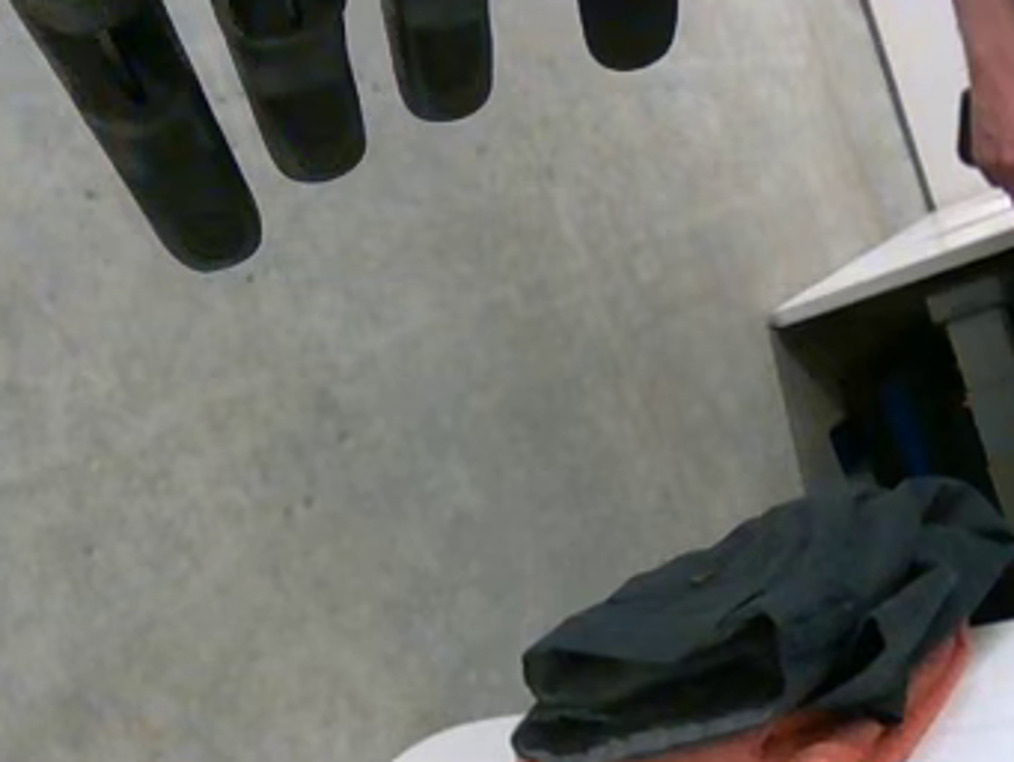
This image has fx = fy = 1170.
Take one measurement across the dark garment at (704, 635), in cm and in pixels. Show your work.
True span ≈ 26.3 cm
Edge pixels: (526, 666), (992, 586)
Span in pixels = √((992 - 526)² + (666 - 586)²) = 473 px
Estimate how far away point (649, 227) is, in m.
1.497
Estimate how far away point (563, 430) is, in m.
1.231
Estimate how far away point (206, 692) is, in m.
0.794
